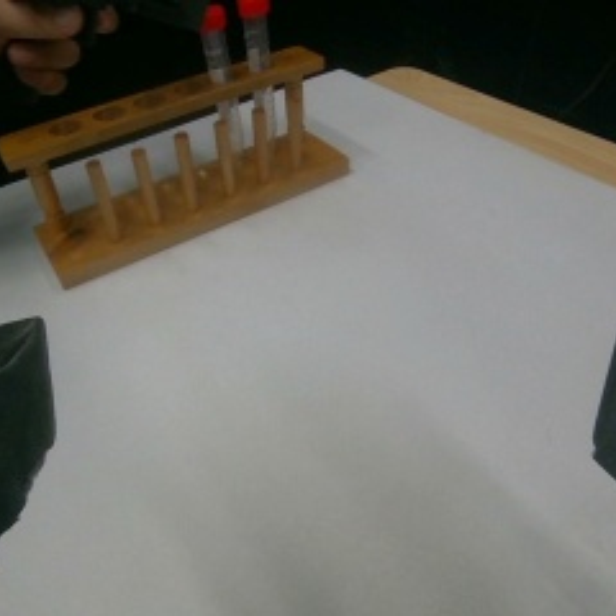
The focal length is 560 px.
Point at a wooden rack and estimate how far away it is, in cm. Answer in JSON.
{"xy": [96, 237], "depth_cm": 39.2}
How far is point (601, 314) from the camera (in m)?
0.321
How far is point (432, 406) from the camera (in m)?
0.284
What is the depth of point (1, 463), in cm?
7.3
